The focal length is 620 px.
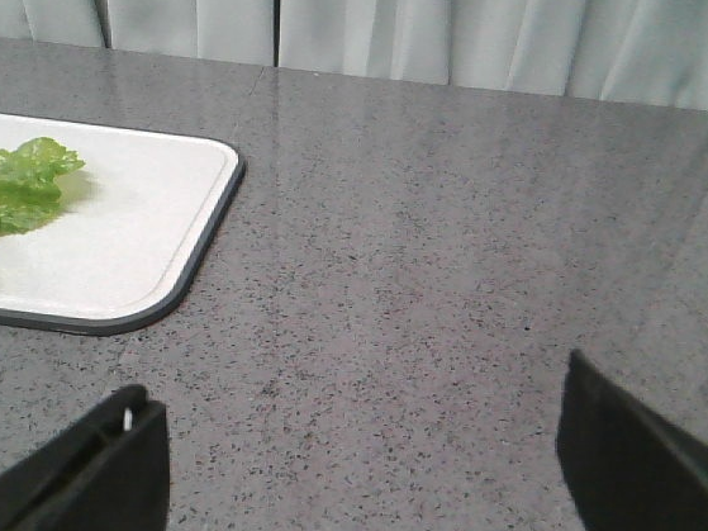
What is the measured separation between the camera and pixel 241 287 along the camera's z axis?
40.0cm

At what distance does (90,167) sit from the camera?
1.611ft

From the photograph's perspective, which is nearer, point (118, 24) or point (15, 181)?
point (15, 181)

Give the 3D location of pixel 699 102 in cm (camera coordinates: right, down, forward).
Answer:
(38.8, -18.4, 70.7)

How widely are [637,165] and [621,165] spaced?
0.017 metres

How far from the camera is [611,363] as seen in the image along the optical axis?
37.4cm

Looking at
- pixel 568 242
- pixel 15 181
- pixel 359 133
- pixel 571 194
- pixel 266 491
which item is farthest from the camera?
pixel 359 133

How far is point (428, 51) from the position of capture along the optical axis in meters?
0.686

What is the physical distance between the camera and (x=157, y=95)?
2.043 feet

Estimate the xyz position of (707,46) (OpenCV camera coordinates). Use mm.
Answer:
(376, -234, 670)

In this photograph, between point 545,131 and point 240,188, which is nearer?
point 240,188

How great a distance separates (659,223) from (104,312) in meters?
0.419

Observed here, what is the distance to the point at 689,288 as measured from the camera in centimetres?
43.9

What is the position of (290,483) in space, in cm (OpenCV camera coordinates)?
(-2.9, 10.1, 29.2)

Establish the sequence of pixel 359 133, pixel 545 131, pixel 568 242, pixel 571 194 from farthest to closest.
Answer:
1. pixel 545 131
2. pixel 359 133
3. pixel 571 194
4. pixel 568 242

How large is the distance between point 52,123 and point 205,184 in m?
0.169

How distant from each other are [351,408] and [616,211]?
310 mm

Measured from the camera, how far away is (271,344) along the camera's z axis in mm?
361

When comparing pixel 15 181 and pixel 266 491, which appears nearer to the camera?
pixel 266 491

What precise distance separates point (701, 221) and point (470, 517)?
35.7 centimetres

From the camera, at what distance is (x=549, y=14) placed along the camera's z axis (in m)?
0.653

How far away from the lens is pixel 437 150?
579 millimetres

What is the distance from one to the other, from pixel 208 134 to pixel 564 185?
0.320 meters
